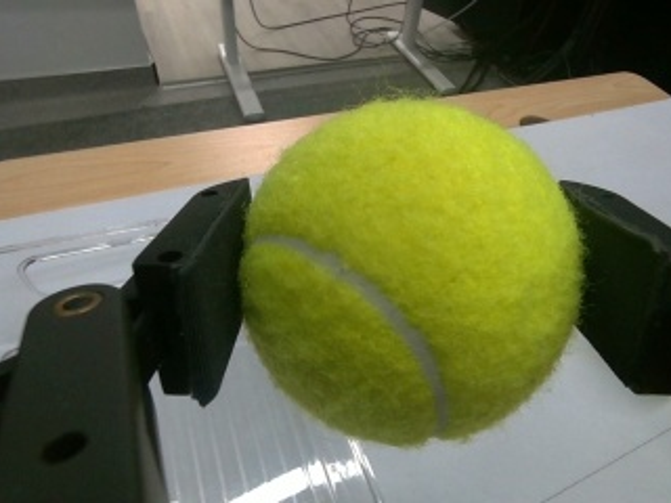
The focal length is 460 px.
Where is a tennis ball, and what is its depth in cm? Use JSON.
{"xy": [412, 269], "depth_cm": 7.4}
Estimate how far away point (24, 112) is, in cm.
143.8
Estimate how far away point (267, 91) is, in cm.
170.0
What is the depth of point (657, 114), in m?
0.543
